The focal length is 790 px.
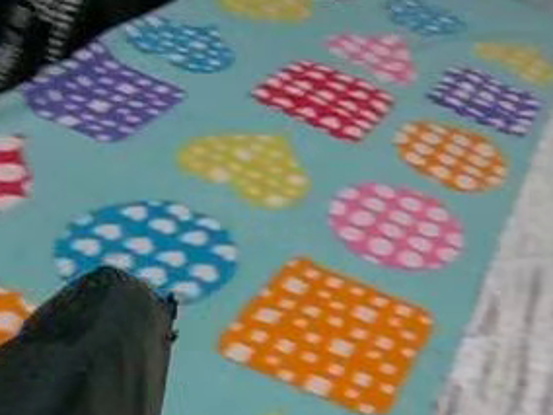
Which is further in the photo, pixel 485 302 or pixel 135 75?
pixel 135 75

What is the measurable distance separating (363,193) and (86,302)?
2.236 feet

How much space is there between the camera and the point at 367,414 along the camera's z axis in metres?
0.531

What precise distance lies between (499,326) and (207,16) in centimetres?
54.8

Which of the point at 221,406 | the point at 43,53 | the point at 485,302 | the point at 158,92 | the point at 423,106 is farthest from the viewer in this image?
the point at 43,53

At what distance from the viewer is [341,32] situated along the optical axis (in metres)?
1.037

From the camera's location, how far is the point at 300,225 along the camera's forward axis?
27.55 inches

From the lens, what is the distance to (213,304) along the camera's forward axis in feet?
1.959

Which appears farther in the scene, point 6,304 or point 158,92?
point 158,92

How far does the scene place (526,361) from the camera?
1.983 feet

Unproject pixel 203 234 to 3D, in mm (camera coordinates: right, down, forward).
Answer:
(-59, 24, 664)

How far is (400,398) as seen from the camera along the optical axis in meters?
0.549

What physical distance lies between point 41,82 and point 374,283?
1.233ft

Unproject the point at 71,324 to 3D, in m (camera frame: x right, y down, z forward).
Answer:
(-0.020, 0.012, 0.081)

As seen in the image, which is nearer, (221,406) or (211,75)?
(221,406)

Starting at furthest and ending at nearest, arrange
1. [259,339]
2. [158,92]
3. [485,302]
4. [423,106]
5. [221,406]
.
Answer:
[423,106]
[158,92]
[485,302]
[259,339]
[221,406]

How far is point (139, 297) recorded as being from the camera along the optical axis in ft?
0.303

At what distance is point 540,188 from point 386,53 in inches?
11.43

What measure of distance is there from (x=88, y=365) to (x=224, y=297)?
536mm

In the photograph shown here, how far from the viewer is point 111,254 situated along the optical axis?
0.622 meters

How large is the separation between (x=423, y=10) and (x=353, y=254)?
1.976ft

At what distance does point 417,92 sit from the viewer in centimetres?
95.2

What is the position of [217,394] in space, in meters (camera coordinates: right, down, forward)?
(-0.039, 0.124, 0.524)
